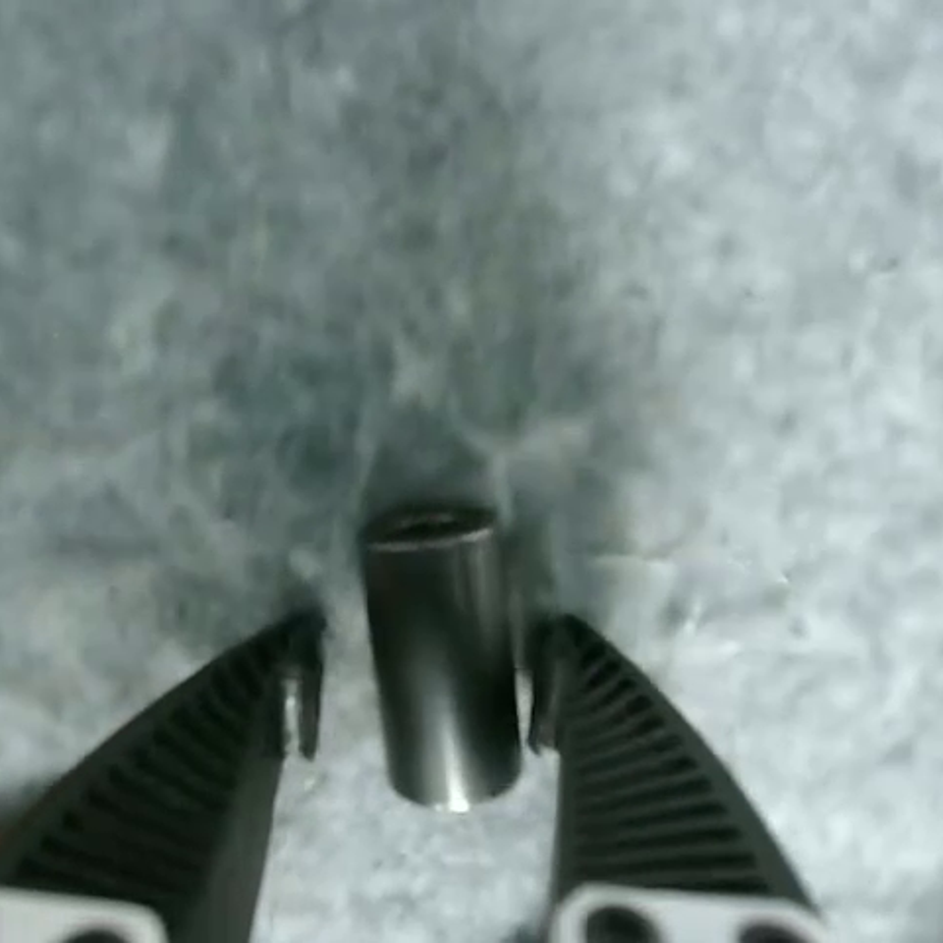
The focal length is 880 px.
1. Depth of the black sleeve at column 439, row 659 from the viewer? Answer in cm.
9.5
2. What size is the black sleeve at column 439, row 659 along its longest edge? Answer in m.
0.034
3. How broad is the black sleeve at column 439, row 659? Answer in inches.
0.6
